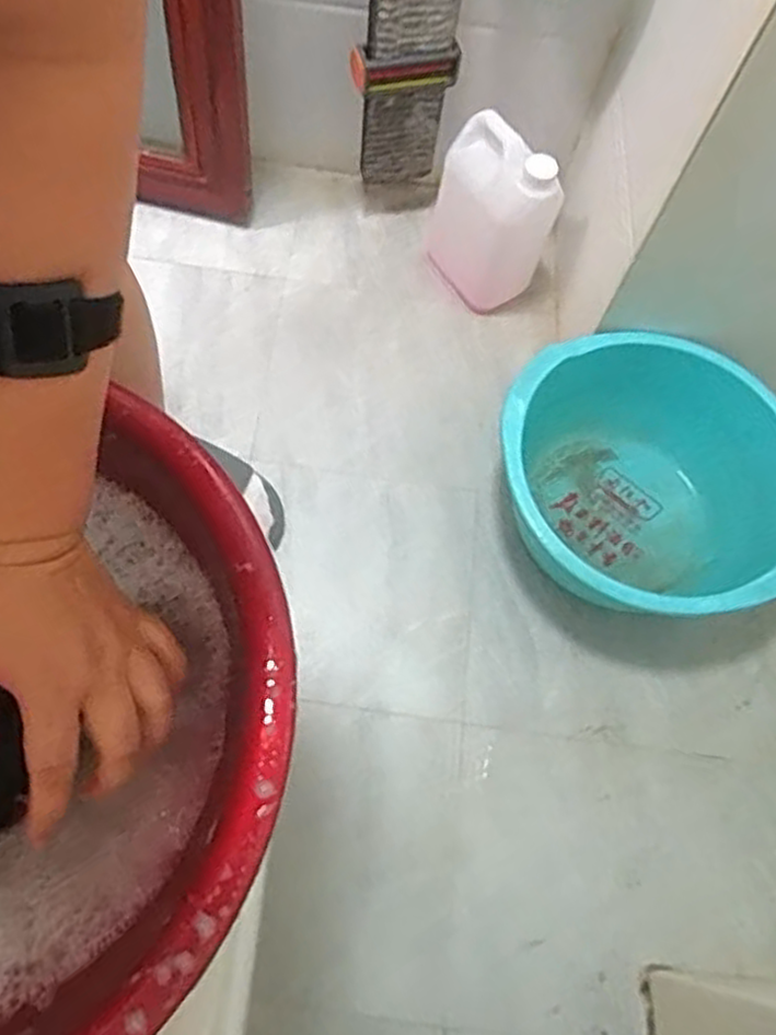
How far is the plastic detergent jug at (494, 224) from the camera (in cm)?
106.7
